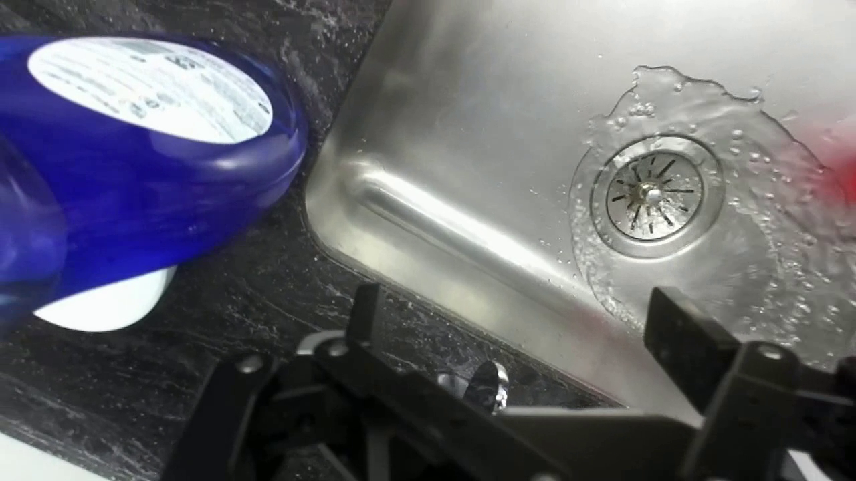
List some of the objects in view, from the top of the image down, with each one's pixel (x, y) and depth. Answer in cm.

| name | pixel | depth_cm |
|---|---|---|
| blue plastic bottle | [122, 157] | 14.0 |
| stainless steel sink | [443, 175] | 43.1 |
| metal sink drain | [655, 197] | 43.9 |

